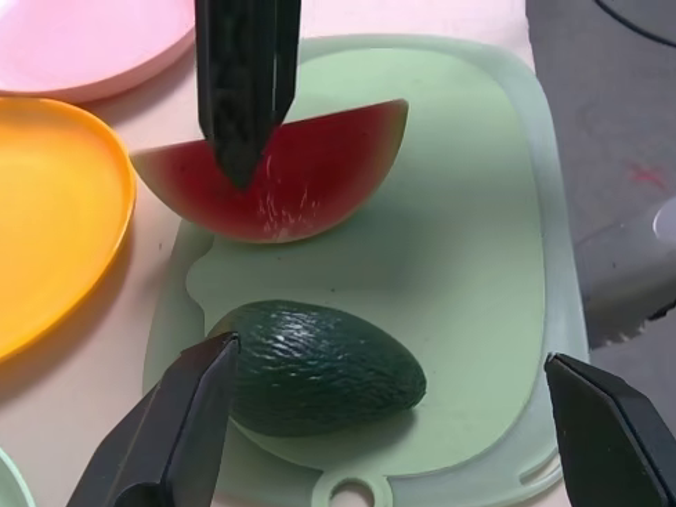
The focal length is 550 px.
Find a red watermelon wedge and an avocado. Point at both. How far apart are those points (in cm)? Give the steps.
Red watermelon wedge: at (325, 165), depth ≈ 24.7 cm
Avocado: at (322, 372), depth ≈ 19.3 cm
Offset in the image plane ≈ 9.0 cm
Depth offset = 24.7 - 19.3 = 5.4 cm
Straight-line distance = √(offset in the image plane² + depth offset²) = √(9.0² + 5.4²) = 10.5 cm
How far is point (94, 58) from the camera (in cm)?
38.6
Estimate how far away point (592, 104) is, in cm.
151.8
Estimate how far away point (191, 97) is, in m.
0.366
